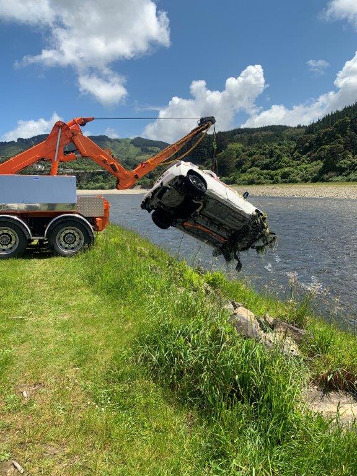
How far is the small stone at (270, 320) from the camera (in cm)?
617.6
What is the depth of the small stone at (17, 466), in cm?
252.5
